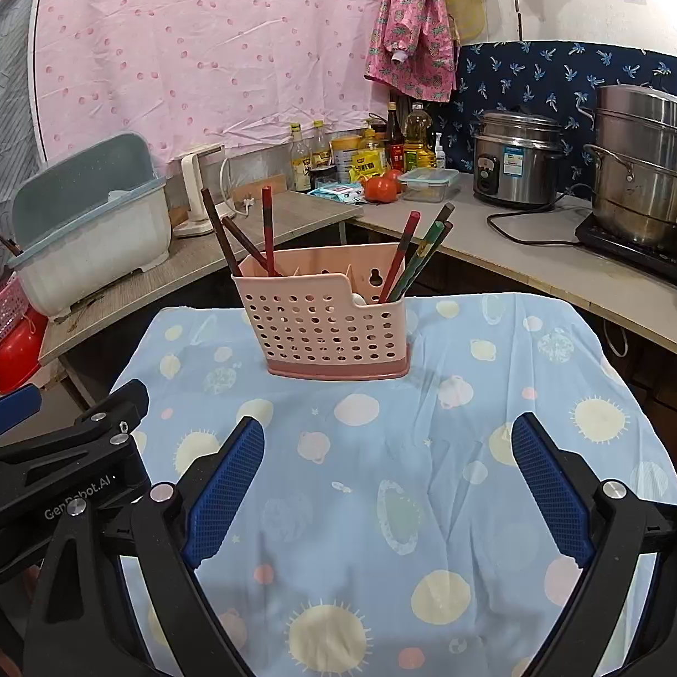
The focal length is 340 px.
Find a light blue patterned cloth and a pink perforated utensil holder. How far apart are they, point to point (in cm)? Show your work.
Light blue patterned cloth: at (388, 540), depth ≈ 25.3 cm
Pink perforated utensil holder: at (311, 330), depth ≈ 37.7 cm
Gap across the image ≈ 19.8 cm
Depth gap = 37.7 - 25.3 = 12.4 cm
Total distance = sqrt(gap across the image^2 + depth gap^2) = sqrt(19.8^2 + 12.4^2) = 23.4 cm
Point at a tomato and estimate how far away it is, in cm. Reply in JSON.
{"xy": [379, 188], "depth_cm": 88.9}
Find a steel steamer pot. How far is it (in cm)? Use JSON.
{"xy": [652, 150], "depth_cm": 42.1}
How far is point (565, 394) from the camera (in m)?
0.36
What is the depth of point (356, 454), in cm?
32.8
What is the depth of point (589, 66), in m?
0.65
